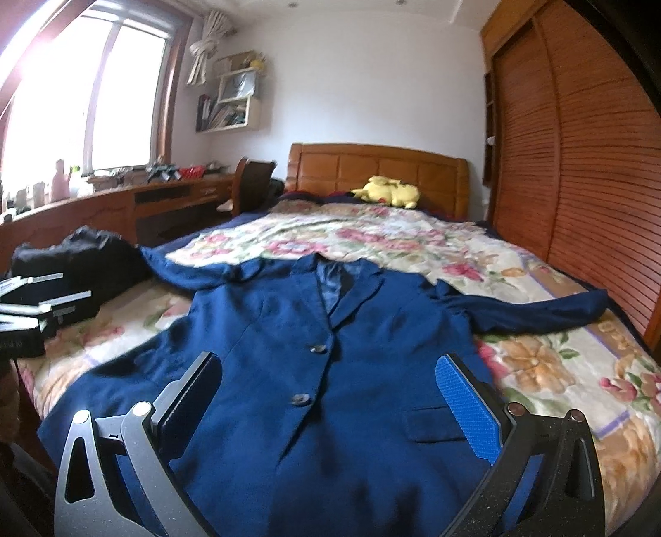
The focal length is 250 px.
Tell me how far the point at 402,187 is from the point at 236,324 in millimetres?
1640

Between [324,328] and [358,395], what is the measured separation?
11.2 centimetres

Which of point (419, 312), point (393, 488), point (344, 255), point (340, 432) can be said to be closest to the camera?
point (393, 488)

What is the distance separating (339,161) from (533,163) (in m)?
1.351

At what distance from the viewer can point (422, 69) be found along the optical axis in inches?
57.40

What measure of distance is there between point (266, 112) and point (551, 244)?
2.143 meters

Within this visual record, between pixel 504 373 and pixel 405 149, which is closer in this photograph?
pixel 504 373

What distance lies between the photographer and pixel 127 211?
97.6 centimetres

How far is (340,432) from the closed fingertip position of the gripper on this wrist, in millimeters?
78

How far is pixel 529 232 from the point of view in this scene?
39.70 inches

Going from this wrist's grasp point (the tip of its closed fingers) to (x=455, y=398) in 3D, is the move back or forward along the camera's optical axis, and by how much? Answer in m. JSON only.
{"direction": "back", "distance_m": 0.036}

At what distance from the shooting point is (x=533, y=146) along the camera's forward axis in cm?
89.9

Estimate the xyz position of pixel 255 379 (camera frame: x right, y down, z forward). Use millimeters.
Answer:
(-60, 82, 206)

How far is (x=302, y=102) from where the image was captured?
1739 mm

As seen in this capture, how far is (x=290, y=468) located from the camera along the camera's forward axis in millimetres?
131

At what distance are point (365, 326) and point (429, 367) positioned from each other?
0.102 metres

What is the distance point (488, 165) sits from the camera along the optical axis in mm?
1612

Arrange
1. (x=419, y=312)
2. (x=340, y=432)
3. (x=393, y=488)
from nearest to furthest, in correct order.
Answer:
(x=393, y=488), (x=340, y=432), (x=419, y=312)

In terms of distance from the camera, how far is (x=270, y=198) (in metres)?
1.698

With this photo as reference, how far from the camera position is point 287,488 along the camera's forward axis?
116 mm

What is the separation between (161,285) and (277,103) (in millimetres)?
1982

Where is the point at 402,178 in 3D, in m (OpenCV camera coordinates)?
(0.547, -0.756, 1.782)

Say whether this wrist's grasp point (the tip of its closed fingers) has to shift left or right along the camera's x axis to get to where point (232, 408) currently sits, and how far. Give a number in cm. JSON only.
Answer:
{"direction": "left", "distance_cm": 7.2}

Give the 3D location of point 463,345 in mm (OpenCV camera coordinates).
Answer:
(166, 78, 286)

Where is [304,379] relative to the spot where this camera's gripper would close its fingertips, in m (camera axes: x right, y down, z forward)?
(-0.020, 0.046, 0.084)

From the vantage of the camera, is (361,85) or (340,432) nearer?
(340,432)

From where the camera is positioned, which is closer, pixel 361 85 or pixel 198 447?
pixel 198 447
